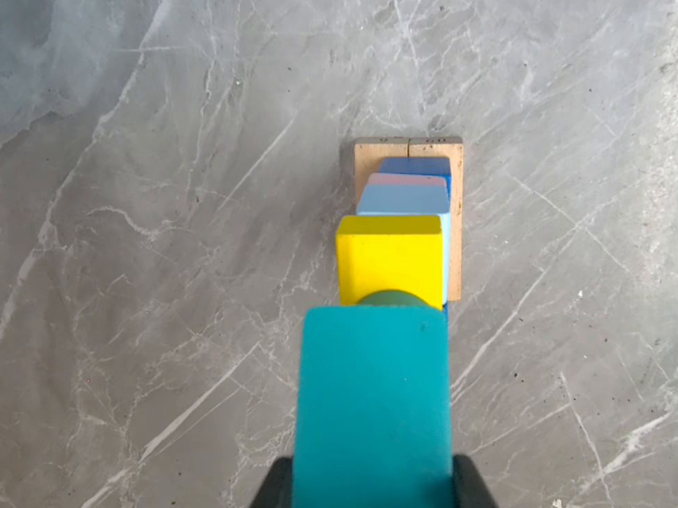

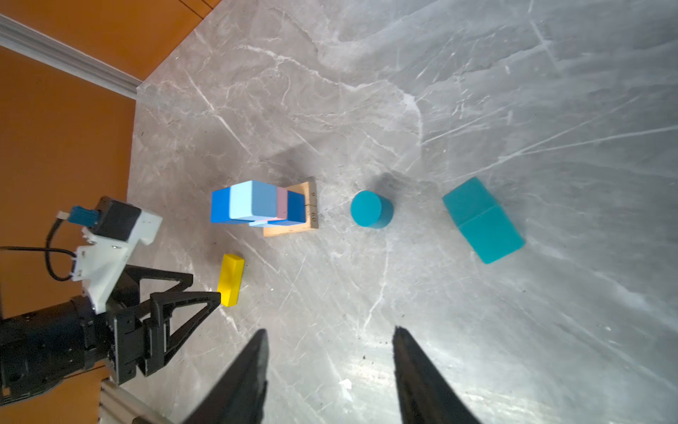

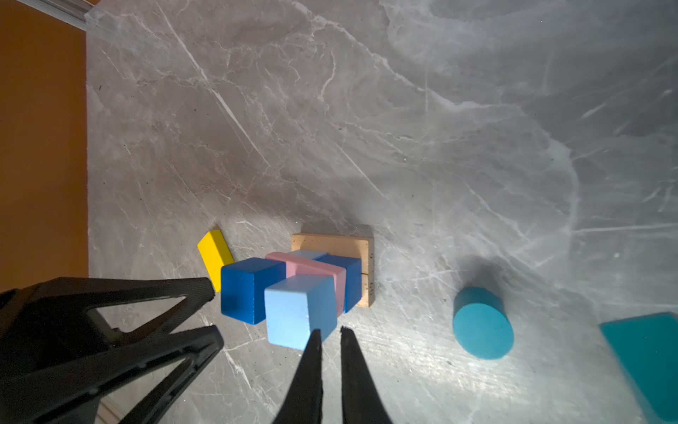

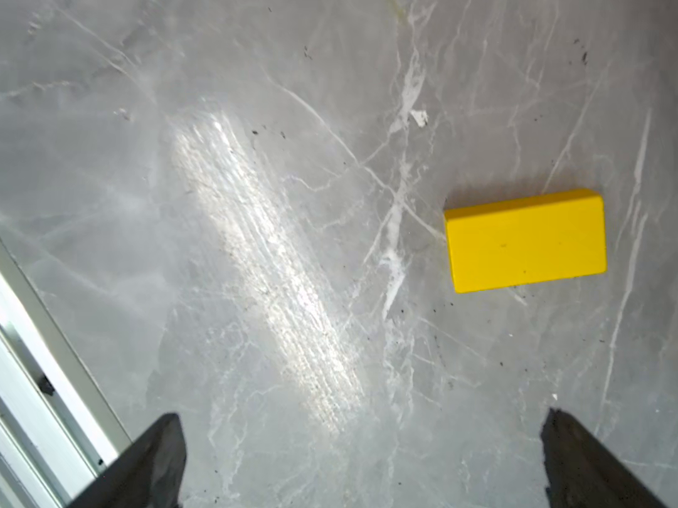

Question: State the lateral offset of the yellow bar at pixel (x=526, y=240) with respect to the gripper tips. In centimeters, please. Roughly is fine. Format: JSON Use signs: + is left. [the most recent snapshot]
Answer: {"left_cm": -7}

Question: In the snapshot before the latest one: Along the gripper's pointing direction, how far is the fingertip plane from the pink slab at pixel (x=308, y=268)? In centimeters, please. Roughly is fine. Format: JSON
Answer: {"answer_cm": 6}

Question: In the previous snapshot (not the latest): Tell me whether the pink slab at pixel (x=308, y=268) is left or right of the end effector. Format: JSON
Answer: {"answer": "left"}

